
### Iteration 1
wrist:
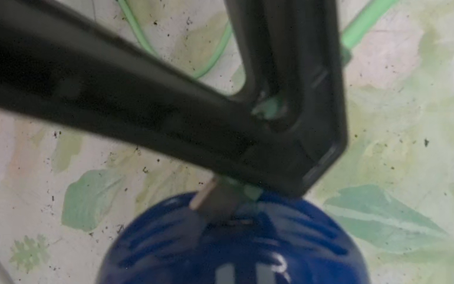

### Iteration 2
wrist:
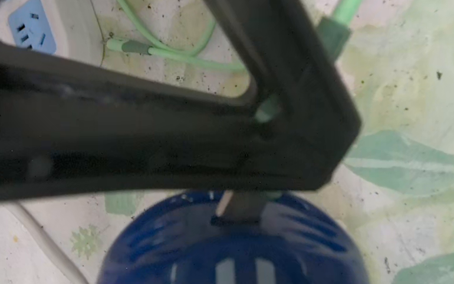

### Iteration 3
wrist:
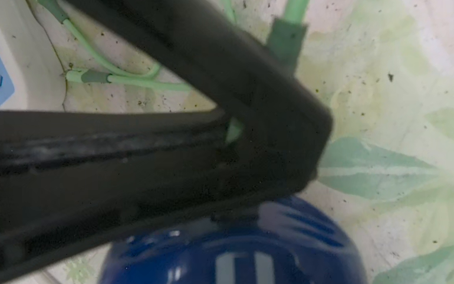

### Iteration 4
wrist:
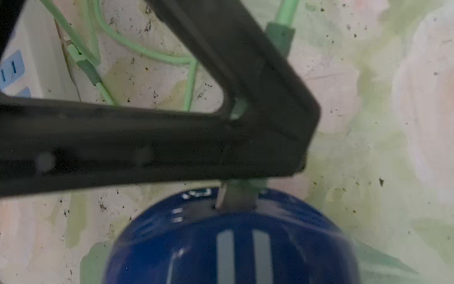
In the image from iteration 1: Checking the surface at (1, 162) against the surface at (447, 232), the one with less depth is the surface at (447, 232).
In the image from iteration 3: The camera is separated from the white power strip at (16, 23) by 8.7 inches.
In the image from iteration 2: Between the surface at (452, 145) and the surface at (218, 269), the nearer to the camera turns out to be the surface at (218, 269).
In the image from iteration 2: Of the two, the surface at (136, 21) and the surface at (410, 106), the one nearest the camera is the surface at (410, 106).
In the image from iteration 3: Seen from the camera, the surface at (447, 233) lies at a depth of 6.4 inches.
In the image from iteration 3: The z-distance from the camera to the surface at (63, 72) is 9.5 inches.
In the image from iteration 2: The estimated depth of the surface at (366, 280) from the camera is 3.1 inches.
